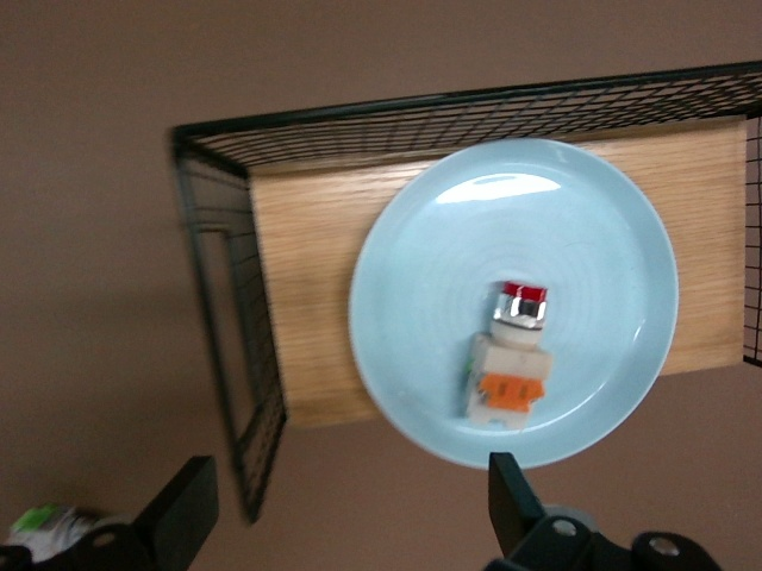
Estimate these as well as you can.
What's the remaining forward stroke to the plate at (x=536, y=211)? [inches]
about 4.7 inches

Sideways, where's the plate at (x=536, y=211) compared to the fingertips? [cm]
right: 10.1 centimeters

